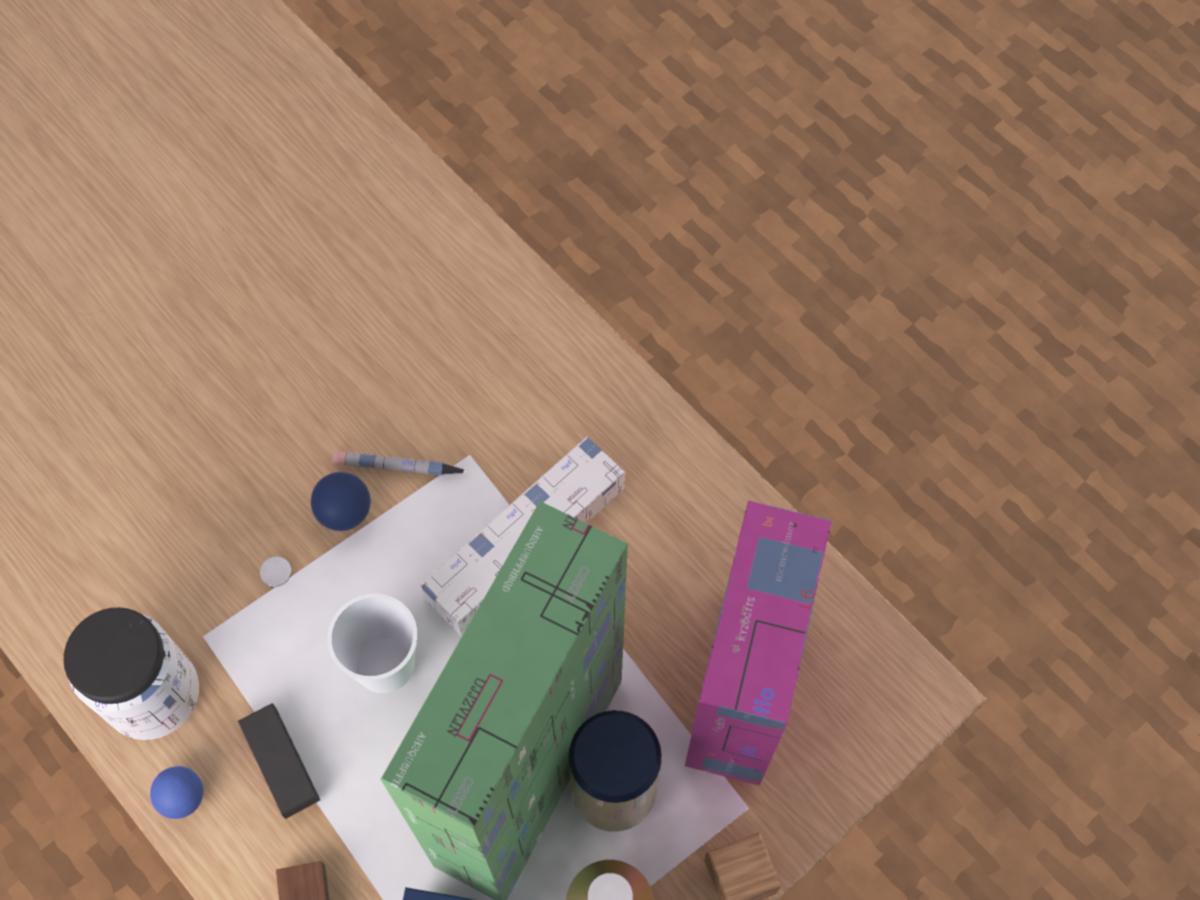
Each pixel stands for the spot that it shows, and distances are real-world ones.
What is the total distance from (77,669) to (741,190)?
1.275m

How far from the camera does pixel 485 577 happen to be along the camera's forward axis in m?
1.272

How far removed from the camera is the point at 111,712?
3.852 ft

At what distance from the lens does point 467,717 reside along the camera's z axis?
93.8 cm

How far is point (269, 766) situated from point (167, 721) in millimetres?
86

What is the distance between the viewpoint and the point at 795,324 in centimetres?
209.8

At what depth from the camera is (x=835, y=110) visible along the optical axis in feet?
7.322

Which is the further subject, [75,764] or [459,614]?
[75,764]

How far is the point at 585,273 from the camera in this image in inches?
83.81

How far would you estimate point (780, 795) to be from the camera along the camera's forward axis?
4.075 ft

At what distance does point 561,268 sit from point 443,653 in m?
0.941

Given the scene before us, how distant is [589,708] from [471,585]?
164mm

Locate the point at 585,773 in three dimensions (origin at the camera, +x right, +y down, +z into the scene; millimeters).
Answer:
(-10, 227, 1125)

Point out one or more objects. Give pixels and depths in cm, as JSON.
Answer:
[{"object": "box", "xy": [758, 643], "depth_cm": 108.2}, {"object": "can", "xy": [614, 770], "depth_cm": 112.6}]

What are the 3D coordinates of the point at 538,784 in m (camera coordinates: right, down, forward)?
(-0.042, 0.227, 1.087)

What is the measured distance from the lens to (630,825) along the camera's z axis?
3.984 ft

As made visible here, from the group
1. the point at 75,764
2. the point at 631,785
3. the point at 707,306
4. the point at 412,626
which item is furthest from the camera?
the point at 707,306

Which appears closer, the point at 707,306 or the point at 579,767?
the point at 579,767
